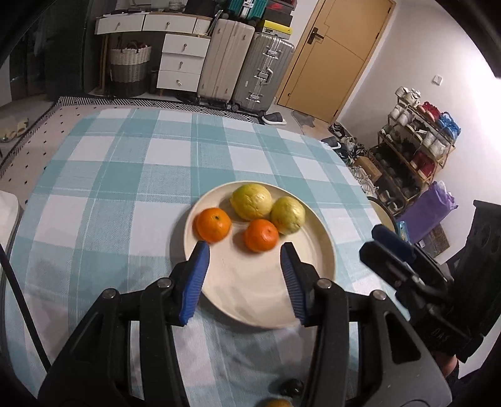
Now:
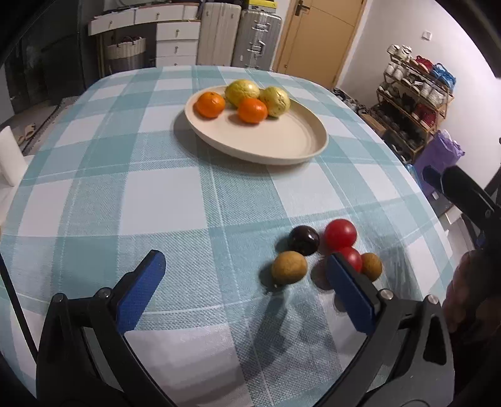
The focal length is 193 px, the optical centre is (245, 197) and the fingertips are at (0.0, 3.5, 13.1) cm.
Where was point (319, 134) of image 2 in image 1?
[327, 255]
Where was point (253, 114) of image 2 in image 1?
[263, 246]
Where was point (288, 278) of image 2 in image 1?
out of view
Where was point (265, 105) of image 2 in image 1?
[276, 228]
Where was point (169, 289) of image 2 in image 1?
out of view
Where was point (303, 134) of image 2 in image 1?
[310, 253]
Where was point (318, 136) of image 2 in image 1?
[325, 258]
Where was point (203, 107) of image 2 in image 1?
[204, 230]
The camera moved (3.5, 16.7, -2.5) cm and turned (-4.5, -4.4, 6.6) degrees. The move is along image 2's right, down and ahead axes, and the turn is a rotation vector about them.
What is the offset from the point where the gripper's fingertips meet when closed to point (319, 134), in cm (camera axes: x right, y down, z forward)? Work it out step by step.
Match in image 1: (327, 255)
Lens distortion: too large to triangulate
Estimated depth ≈ 29.1 cm
Right of the camera ≈ 12.3 cm
Down from the camera ≈ -10.4 cm
From the fingertips = (right, down, depth) − fingertips = (12.3, -10.4, 29.1) − (0.0, 3.5, 13.1) = (12.3, -13.9, 16.0) cm
Is that point where the fingertips would close? no
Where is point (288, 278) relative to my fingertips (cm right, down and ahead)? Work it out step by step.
Match in image 1: out of view, so can't triangulate
Estimated depth ≈ 14.2 cm
Right of the camera ≈ 3.4 cm
Down from the camera ≈ 6.5 cm
From the fingertips = (right, down, depth) − fingertips = (3.4, 6.5, 14.2) − (0.0, 3.5, 13.1) = (3.4, 3.0, 1.1) cm
Is that point where the fingertips would close? no
